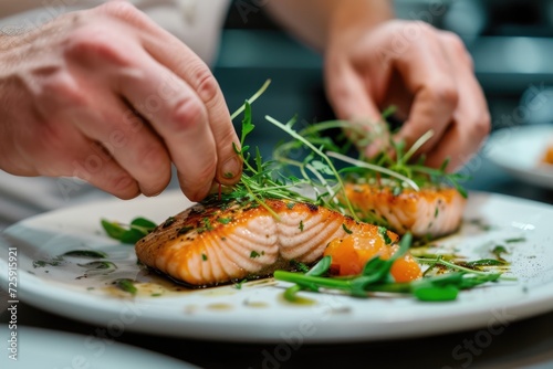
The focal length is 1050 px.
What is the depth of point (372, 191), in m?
0.612
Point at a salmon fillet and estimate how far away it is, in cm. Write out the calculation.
Position in the image: (243, 240)
Opposite edges: (137, 253), (396, 235)
Span in the image = √((396 − 137)² + (253 − 235)²) = 260 px
True span ≈ 12.5 cm
Distance from the camera = focal length × true span / span in the image = 1050 × 12.5 / 260 = 50.5 cm
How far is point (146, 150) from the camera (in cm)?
46.2
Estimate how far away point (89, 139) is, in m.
0.462
